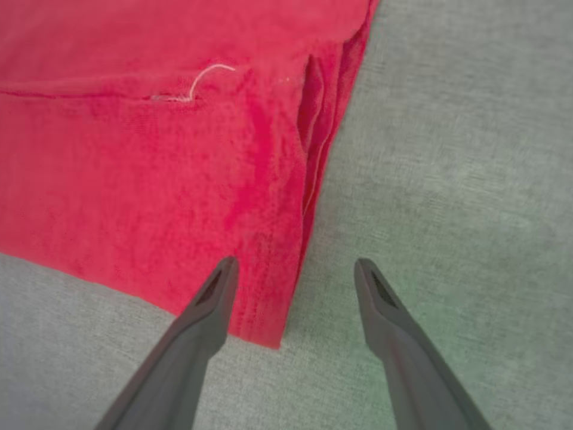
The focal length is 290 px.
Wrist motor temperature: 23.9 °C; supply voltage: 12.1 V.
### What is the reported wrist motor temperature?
23.9 °C

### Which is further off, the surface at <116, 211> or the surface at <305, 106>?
the surface at <116, 211>

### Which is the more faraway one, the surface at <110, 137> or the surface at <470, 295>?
the surface at <110, 137>

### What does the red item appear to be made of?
It appears to be made of soft fabric.

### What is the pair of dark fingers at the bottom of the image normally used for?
They are normally used for grasping and holding objects.

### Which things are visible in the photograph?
A folded red cloth on a grey-green surface and two dark gripper fingers are visible.

